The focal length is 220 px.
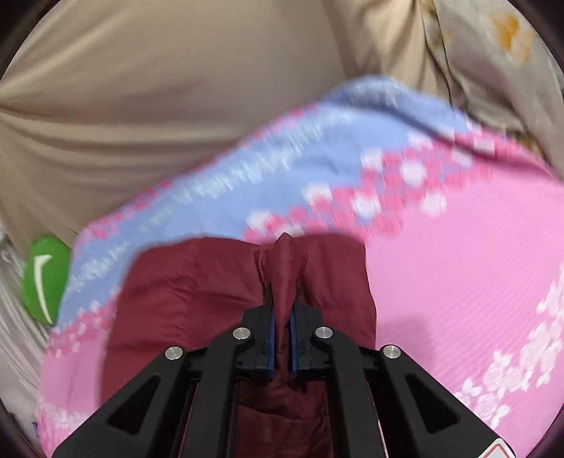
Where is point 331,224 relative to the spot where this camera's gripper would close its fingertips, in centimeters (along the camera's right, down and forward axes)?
(5.3, -5.2, 12.0)

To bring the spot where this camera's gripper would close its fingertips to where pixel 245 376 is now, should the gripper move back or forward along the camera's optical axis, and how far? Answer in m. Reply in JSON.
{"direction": "back", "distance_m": 0.064}

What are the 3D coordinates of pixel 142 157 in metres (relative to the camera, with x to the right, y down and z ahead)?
(-0.332, -0.190, 0.412)

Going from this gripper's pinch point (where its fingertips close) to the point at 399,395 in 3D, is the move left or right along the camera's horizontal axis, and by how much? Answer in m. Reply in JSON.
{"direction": "right", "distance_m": 0.032}

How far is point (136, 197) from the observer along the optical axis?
1.627 ft

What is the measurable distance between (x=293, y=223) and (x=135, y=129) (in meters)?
0.405

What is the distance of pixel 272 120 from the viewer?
0.443 metres

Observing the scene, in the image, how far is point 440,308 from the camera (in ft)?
0.451

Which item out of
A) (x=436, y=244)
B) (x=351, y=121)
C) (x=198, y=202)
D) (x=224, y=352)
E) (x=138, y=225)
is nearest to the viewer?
(x=224, y=352)

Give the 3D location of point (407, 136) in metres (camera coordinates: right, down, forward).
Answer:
(0.185, -0.153, 0.266)

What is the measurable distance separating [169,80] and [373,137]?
38.9 centimetres

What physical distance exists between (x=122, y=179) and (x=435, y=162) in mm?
656

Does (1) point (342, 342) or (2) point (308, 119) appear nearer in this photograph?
(1) point (342, 342)

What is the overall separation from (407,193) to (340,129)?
0.551 ft

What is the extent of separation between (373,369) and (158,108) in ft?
1.658

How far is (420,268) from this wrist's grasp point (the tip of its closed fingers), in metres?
0.128

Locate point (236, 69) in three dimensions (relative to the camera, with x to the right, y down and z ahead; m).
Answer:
(-0.092, -0.326, 0.325)

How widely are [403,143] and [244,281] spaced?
0.285 m

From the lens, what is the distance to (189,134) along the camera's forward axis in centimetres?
41.1

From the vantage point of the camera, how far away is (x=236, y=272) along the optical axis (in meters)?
0.159

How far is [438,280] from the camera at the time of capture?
0.504ft

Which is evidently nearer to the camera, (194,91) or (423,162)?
(423,162)

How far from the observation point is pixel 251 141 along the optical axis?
1.483 ft

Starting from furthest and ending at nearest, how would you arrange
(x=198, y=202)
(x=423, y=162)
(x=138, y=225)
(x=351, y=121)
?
(x=138, y=225) > (x=198, y=202) > (x=351, y=121) > (x=423, y=162)

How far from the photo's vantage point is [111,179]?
16.64 inches

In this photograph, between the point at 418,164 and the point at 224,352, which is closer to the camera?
the point at 224,352

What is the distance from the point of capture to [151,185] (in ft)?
1.585
